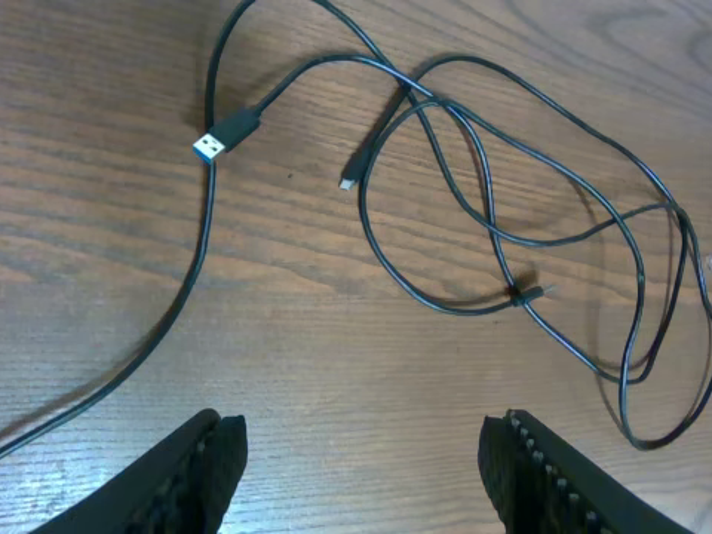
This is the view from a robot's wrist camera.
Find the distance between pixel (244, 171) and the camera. 28.6 centimetres
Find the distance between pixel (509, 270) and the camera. 36.2 centimetres
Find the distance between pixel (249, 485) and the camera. 27.6 centimetres
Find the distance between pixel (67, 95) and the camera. 25.2 centimetres
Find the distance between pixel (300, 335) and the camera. 29.4 centimetres
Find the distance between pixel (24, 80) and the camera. 24.4 centimetres
